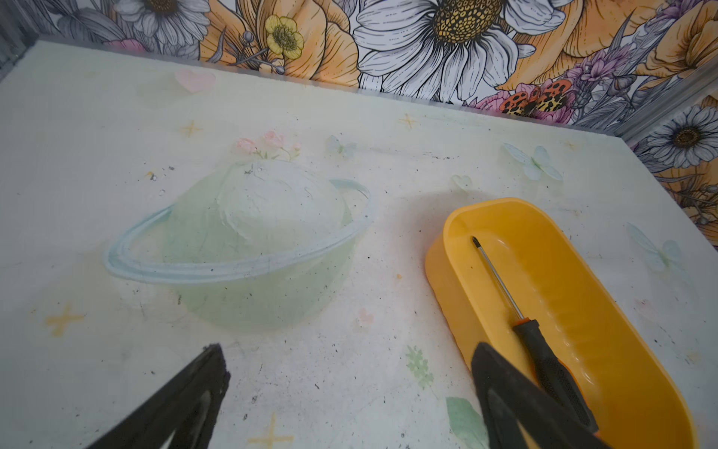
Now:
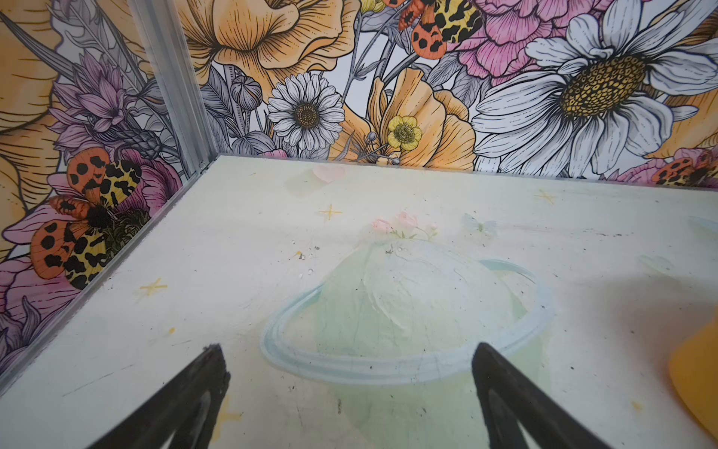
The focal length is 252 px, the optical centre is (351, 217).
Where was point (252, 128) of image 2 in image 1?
[82, 4]
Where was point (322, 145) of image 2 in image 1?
[189, 41]
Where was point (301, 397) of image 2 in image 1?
[145, 296]
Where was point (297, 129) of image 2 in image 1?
[150, 15]
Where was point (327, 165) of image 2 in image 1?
[194, 70]
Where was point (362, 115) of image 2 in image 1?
[232, 7]
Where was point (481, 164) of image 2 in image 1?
[366, 81]
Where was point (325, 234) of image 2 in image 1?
[182, 153]
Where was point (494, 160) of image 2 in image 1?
[377, 79]
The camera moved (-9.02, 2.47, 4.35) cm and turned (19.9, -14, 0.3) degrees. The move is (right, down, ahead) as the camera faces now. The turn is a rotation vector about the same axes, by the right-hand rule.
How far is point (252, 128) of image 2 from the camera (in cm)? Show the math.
In image 1: (82, 4)
Lens distortion: small, but non-square pixels can throw off triangulation
Depth ~ 44.1 cm
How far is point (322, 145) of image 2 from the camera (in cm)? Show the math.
In image 1: (189, 41)
Lens distortion: small, but non-square pixels can throw off triangulation
Depth ~ 45.3 cm
